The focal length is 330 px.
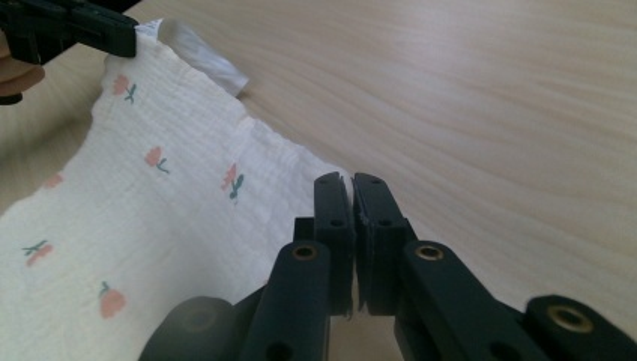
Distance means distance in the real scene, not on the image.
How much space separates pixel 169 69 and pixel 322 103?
0.383ft

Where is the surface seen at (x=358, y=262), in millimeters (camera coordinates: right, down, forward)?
(10, 21, 83)

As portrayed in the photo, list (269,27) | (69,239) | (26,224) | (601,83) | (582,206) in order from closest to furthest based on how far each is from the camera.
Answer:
1. (582,206)
2. (601,83)
3. (69,239)
4. (26,224)
5. (269,27)

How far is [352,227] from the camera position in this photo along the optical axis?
77 millimetres

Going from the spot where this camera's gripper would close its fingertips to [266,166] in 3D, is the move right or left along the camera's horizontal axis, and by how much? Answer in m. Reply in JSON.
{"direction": "left", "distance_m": 0.038}

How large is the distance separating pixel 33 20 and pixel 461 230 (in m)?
0.294

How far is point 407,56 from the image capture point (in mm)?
224

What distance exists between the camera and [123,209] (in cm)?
21.2

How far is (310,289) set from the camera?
5.9 cm

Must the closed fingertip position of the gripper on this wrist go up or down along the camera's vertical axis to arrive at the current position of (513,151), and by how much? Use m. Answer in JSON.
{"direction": "up", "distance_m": 0.021}

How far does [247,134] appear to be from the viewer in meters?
0.204

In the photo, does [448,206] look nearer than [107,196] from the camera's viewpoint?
Yes

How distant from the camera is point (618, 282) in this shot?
0.119 meters

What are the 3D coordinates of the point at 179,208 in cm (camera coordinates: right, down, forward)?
(-8.4, 1.7, 19.7)

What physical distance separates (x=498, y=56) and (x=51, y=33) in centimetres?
30.0

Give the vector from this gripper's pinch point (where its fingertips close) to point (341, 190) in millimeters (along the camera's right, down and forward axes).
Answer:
(-2, -4, -18)

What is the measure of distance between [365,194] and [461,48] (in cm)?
17.3

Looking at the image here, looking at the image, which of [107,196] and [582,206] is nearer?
[582,206]

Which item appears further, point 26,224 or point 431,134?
point 26,224

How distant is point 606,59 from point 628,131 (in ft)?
0.170

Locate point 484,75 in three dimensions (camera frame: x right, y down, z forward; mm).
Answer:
(99, -62, 194)

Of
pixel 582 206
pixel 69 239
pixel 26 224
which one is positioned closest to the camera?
pixel 582 206

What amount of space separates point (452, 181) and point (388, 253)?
102mm

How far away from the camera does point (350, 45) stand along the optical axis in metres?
0.250

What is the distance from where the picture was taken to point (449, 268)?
0.209 feet

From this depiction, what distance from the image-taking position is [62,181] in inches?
10.03

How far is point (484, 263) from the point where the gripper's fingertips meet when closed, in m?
0.071
